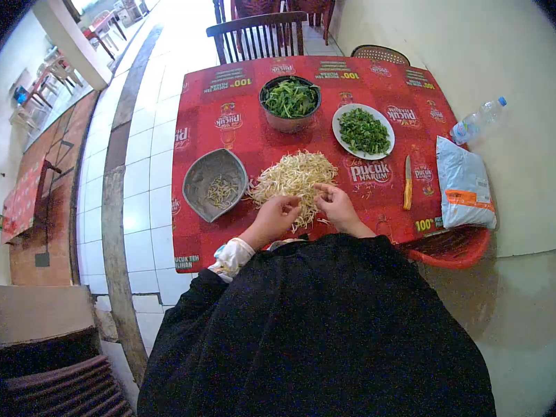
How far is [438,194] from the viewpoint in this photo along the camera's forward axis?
0.611 m

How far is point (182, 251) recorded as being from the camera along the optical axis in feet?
1.915

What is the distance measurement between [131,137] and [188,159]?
132.6 cm

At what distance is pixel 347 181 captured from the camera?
625 millimetres

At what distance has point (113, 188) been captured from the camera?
1.375 metres

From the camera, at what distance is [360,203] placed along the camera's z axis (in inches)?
24.08

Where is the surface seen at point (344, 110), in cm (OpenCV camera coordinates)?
(22.7, -34.2, 65.7)

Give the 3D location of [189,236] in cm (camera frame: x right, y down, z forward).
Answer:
(-26.4, 8.0, 59.5)

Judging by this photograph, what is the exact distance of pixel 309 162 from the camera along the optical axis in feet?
1.973

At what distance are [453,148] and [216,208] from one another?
2.718ft

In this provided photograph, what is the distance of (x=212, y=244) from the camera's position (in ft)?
1.939

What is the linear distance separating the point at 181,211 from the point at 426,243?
2.584ft

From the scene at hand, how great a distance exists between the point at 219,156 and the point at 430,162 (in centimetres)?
74.9

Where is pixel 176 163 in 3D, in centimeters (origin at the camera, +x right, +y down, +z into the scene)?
(-33.6, -15.1, 64.3)

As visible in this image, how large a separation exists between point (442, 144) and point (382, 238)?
427 mm

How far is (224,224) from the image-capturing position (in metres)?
0.604

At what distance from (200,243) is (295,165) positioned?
1.165 ft

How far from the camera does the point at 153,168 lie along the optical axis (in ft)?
4.696
